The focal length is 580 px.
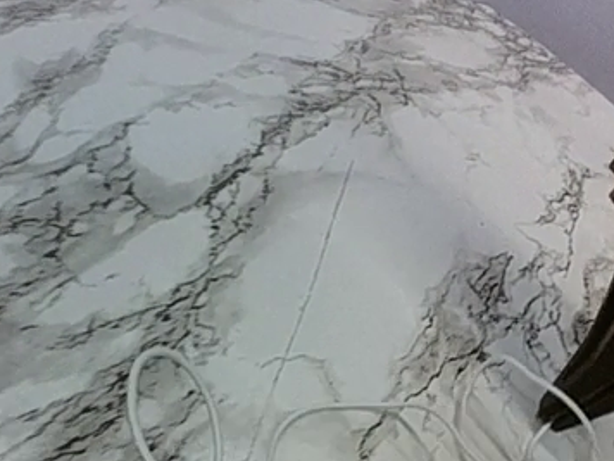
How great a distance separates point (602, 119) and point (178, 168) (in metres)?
0.364

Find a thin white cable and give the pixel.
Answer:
[344, 408]

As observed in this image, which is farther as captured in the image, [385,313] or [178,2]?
[178,2]

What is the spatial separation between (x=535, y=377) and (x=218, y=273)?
135 mm

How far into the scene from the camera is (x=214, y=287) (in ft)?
0.646

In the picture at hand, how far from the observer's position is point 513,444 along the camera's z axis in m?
0.197

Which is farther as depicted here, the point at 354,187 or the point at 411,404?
the point at 354,187

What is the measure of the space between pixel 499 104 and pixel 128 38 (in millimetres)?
235

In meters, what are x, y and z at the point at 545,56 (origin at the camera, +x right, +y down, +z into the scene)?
(0.214, -0.155, 0.477)

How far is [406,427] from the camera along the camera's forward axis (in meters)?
0.187

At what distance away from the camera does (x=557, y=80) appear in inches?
17.58

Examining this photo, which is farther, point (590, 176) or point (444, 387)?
point (590, 176)

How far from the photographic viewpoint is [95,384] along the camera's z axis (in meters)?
0.159

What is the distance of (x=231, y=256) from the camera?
20.9 centimetres

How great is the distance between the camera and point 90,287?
0.588 feet

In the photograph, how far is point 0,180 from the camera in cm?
19.4

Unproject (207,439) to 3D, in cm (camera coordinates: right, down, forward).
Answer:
(-2.8, 6.1, 16.0)

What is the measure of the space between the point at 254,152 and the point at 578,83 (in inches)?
13.83
